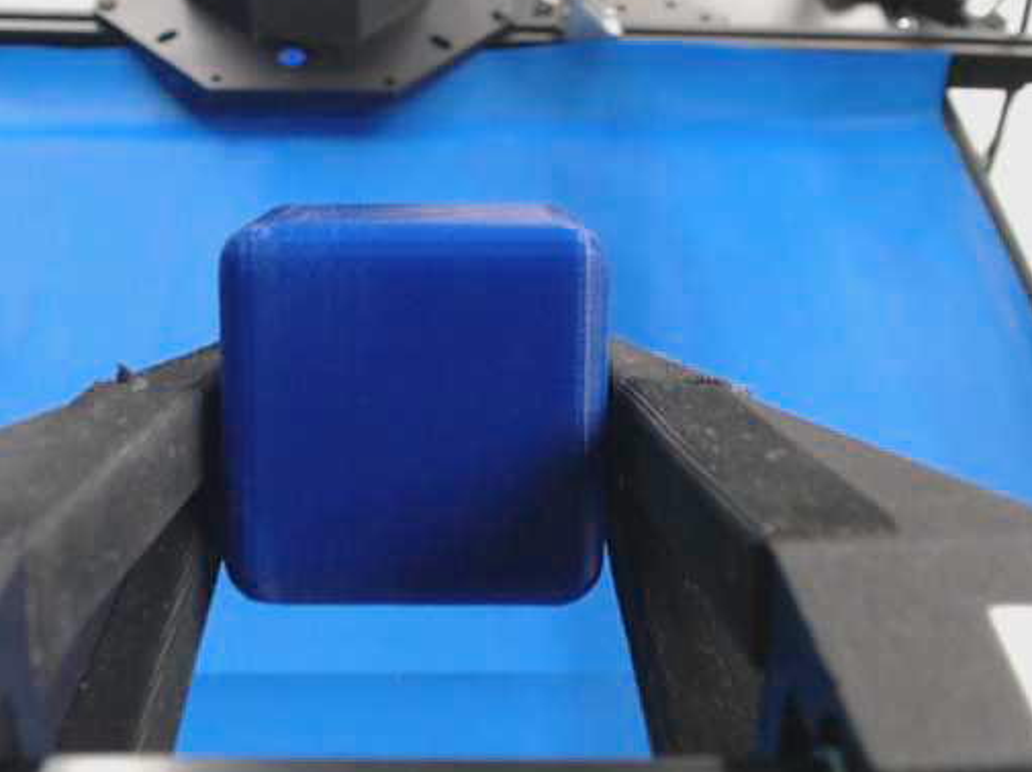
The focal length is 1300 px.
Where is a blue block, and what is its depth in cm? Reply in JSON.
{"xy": [413, 387], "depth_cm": 13.8}
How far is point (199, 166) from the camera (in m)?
0.573
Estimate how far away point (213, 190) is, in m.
0.564
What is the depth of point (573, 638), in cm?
43.5
